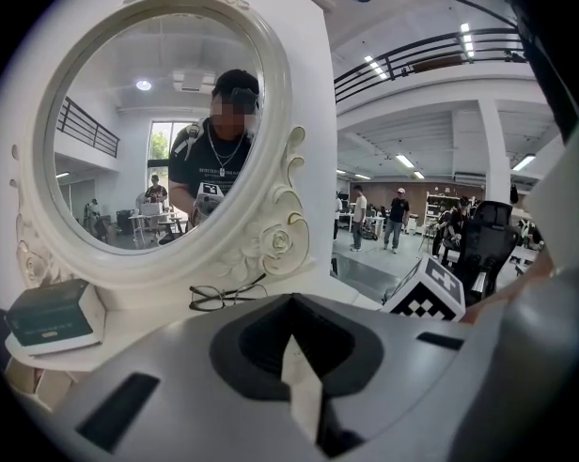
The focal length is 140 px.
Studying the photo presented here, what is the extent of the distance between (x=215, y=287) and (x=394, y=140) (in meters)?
4.27

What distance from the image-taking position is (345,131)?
238.8 centimetres

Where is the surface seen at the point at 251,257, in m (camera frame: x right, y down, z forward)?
(-0.071, 0.050, 0.258)

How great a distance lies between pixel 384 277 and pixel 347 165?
3891 millimetres

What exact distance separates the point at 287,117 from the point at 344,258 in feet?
9.62

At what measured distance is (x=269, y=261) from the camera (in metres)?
0.28

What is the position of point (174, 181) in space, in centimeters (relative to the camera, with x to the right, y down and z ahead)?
(-18.7, -7.9, 18.6)

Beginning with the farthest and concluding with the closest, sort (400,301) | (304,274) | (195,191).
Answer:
(304,274)
(195,191)
(400,301)

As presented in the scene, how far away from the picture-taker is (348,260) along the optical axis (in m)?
2.70

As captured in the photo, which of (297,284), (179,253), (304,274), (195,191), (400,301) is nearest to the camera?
(400,301)

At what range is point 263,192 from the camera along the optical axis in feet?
0.77

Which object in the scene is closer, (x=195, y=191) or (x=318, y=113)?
(x=195, y=191)

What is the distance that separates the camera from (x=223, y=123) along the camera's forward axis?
0.20 m

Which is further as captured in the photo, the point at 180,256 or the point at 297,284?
the point at 297,284

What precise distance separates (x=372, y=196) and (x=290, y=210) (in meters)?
5.90

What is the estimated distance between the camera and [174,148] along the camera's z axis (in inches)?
6.79

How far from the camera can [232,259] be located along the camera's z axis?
0.24m

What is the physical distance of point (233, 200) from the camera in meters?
0.21

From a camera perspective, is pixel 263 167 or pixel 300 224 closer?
pixel 263 167

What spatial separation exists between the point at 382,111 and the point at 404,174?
418.2 centimetres

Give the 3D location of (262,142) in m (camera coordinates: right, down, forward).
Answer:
(-0.046, -0.152, 0.216)

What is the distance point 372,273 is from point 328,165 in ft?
7.77

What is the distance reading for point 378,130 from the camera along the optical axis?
91.72 inches
